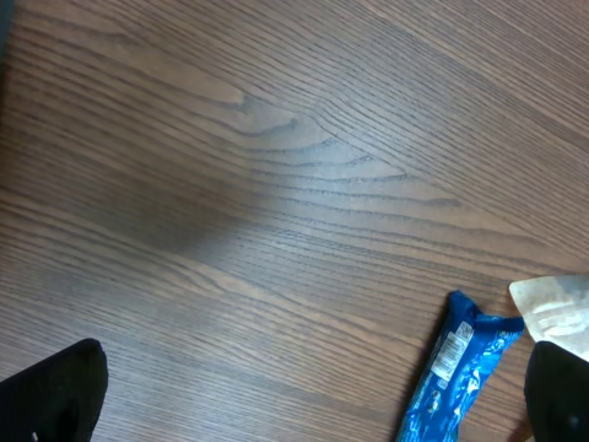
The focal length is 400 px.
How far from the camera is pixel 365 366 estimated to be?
1.086 feet

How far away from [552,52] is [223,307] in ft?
1.061

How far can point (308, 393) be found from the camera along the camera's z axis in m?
0.328

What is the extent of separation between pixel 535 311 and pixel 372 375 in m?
0.151

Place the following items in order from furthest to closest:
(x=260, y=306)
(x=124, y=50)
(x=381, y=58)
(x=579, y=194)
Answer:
1. (x=579, y=194)
2. (x=260, y=306)
3. (x=381, y=58)
4. (x=124, y=50)

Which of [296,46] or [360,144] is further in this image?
[360,144]

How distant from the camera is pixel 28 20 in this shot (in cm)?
24.8

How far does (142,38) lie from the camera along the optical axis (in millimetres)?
259

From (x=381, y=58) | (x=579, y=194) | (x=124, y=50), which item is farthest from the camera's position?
(x=579, y=194)

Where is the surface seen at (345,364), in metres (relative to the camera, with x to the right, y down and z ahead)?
(0.042, 0.118, 0.328)

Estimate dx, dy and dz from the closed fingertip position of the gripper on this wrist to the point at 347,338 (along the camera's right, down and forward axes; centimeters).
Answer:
(4.1, 6.2, 22.8)

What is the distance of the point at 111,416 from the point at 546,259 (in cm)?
38.0

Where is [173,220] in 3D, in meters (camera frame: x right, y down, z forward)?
(-0.085, 0.000, 0.284)

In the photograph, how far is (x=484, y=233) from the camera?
1.062 feet

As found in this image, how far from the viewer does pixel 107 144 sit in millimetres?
268

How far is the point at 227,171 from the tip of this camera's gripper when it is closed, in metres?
0.207

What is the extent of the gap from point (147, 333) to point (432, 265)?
22.7 cm

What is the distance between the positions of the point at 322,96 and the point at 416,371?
9.54 inches

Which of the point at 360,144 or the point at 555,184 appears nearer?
the point at 360,144

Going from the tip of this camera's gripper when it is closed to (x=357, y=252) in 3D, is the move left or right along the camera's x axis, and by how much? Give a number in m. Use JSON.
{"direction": "right", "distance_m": 0.046}

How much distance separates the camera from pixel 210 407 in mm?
317

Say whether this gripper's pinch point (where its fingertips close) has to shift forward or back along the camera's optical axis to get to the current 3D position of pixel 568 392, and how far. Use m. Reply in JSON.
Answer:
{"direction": "back", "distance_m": 0.021}

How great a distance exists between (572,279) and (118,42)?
40.2 centimetres

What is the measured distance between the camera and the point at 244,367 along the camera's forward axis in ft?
1.033

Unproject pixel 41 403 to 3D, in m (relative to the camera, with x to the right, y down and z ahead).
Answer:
(-0.047, 0.034, 0.075)

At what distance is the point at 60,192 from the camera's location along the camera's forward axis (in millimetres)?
270

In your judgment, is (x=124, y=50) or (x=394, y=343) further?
(x=394, y=343)
